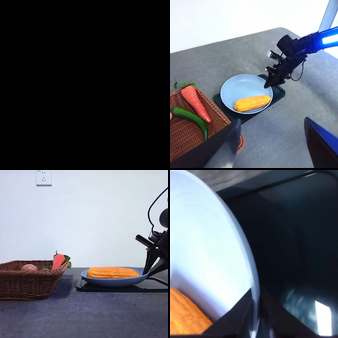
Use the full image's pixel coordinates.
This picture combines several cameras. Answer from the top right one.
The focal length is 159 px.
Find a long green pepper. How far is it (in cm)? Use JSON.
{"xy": [191, 119], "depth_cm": 48.9}
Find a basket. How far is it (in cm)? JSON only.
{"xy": [179, 137], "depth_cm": 46.6}
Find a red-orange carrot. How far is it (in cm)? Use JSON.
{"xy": [195, 103], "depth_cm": 50.6}
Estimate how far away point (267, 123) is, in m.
0.570
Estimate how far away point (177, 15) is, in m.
0.679
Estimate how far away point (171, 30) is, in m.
0.697
